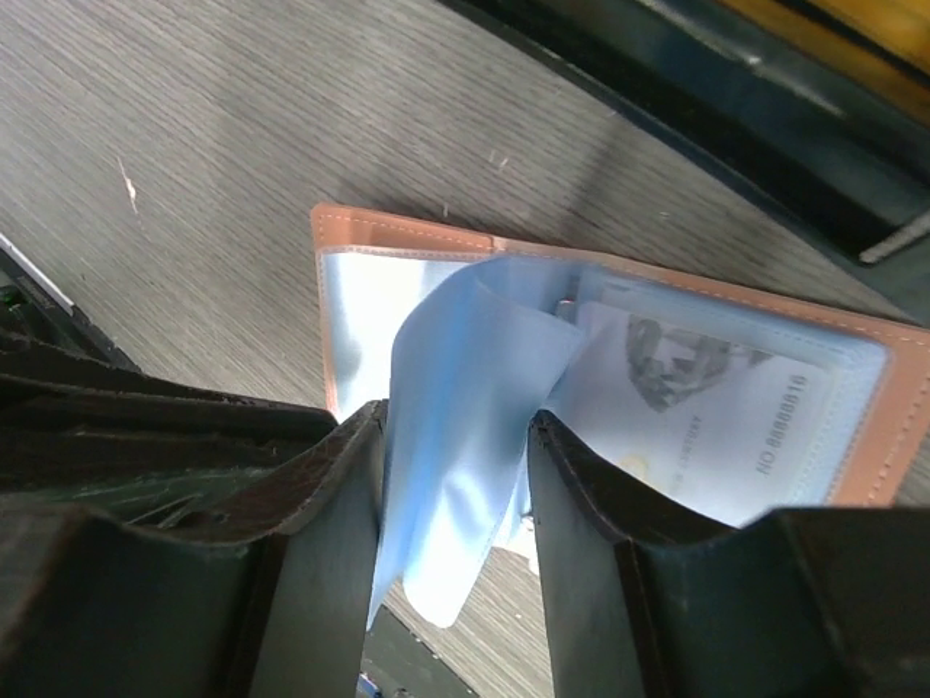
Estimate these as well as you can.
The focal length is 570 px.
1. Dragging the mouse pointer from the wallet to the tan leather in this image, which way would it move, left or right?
right
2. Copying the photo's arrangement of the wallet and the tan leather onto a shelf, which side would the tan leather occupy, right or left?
right
